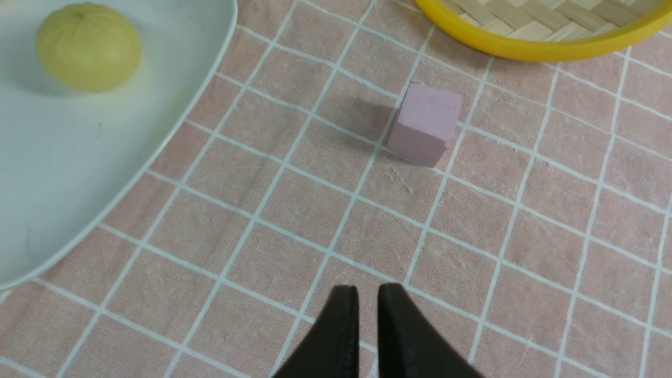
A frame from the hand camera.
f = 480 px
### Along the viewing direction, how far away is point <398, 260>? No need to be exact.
11 in.

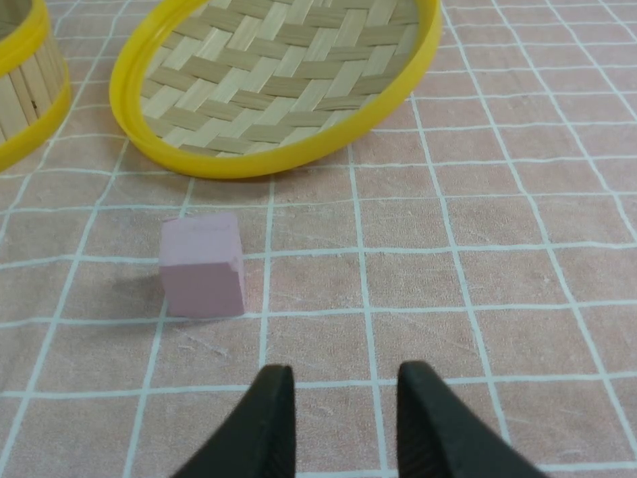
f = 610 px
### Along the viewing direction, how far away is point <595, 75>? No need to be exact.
18 in.

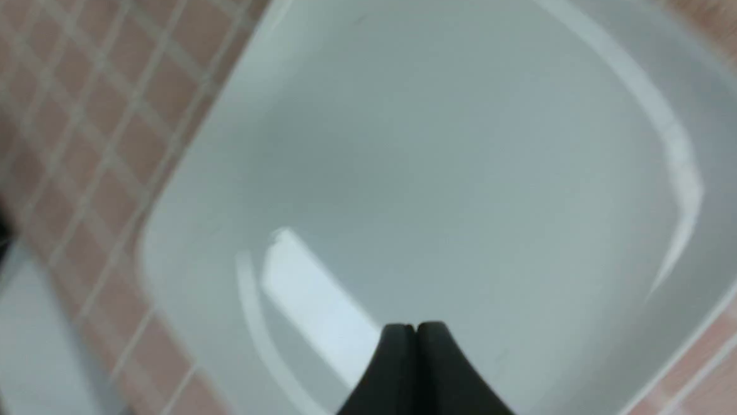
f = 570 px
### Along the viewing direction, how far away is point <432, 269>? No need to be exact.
11 in.

